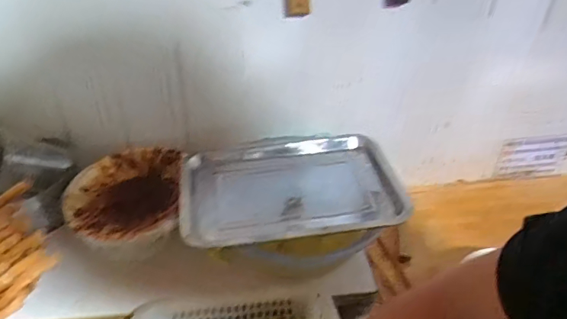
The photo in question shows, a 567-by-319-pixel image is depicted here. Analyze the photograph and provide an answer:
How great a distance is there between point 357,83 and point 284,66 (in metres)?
0.132

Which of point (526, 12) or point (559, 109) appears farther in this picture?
point (559, 109)

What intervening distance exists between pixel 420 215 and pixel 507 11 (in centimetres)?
37.8

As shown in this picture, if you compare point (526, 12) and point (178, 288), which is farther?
point (526, 12)

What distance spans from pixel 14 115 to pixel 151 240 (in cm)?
35.9

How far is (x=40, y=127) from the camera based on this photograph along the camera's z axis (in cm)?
78.1

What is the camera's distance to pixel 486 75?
0.828 metres

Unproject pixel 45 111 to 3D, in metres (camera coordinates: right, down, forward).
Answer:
(-0.408, -0.082, 0.782)

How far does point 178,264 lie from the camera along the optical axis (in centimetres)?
62.0

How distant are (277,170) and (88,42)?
385 millimetres

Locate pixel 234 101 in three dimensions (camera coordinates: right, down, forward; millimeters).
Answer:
(-91, -106, 841)

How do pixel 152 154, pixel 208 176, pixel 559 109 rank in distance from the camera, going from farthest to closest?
pixel 559 109
pixel 152 154
pixel 208 176

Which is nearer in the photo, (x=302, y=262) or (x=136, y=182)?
(x=302, y=262)

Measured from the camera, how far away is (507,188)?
919 mm

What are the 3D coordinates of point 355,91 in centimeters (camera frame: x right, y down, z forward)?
(12.9, -12.0, 81.5)

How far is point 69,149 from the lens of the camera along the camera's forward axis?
769 mm

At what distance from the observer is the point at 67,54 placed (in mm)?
762

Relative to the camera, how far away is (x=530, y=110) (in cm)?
81.9

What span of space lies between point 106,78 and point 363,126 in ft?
1.536

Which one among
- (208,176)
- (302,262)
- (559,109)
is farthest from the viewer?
(559,109)

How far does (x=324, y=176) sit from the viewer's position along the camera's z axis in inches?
27.07

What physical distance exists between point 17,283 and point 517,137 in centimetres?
85.9

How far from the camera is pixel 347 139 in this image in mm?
730
